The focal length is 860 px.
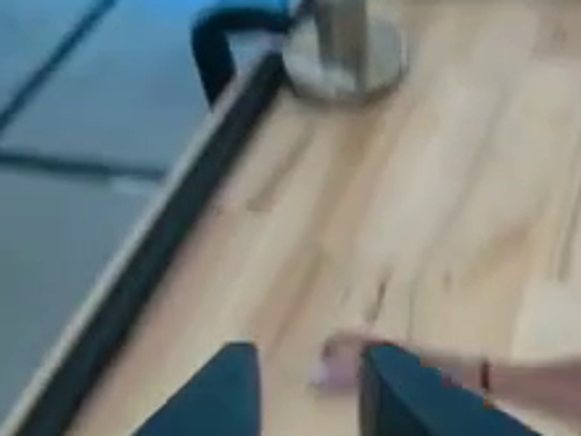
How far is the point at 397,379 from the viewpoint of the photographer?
0.09m

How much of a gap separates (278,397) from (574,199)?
0.736ft

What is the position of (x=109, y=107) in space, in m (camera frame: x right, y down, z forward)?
(-0.505, -0.307, 2.360)

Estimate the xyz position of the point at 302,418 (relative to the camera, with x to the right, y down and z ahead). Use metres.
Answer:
(0.006, 0.110, 0.468)

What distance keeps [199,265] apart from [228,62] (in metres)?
0.24

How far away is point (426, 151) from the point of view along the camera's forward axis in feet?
2.00

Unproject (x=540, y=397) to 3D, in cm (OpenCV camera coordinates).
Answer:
(12.8, 9.3, 44.7)

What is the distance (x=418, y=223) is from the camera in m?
0.56

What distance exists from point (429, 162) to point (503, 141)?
5.2 cm

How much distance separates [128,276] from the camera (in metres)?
0.55

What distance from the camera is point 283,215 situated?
0.59m

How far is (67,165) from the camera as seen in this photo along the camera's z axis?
7.209 feet

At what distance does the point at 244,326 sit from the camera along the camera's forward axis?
525 millimetres

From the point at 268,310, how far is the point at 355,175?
0.13 m

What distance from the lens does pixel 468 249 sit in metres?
0.53

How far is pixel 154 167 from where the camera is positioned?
2.12 metres

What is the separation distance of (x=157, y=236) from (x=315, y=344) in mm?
142
